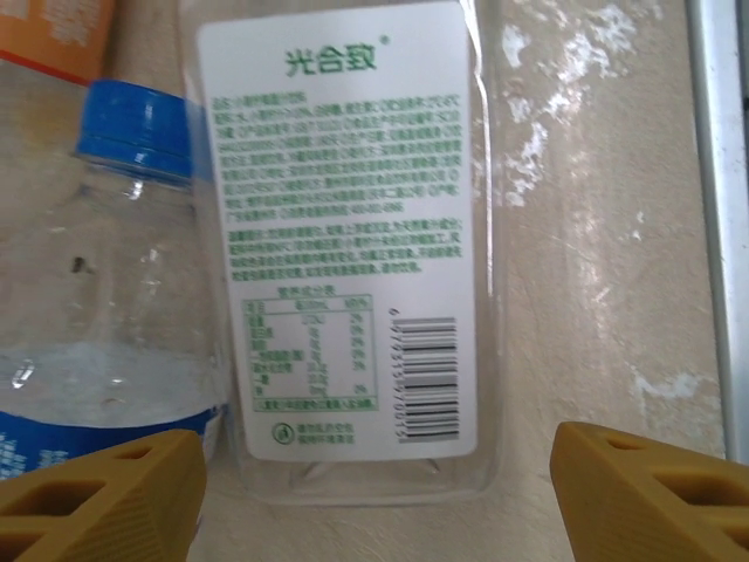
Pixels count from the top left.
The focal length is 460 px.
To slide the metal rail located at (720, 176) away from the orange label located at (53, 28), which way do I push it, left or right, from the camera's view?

Right

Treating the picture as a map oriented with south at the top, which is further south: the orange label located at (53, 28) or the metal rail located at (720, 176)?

The orange label

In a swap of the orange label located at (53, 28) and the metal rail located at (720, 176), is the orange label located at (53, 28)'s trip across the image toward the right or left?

Right

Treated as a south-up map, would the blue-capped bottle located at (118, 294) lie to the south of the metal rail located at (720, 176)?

No

